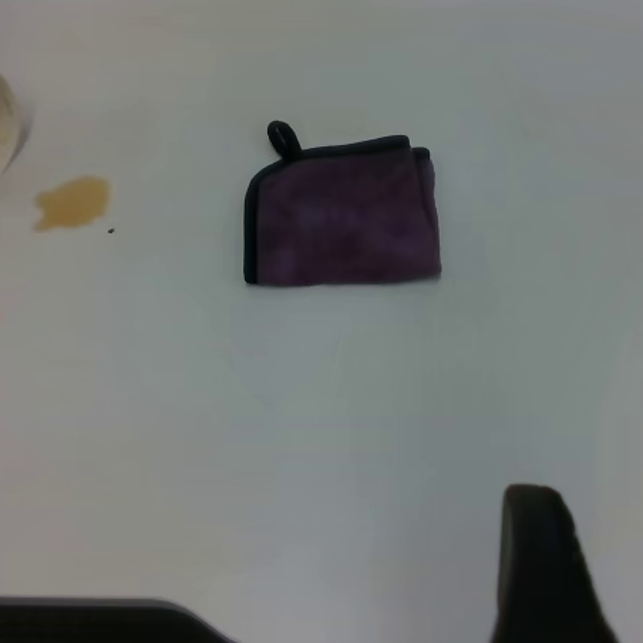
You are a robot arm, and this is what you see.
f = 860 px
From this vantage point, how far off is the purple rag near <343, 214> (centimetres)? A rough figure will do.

58cm

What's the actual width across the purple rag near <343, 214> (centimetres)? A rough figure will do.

13cm

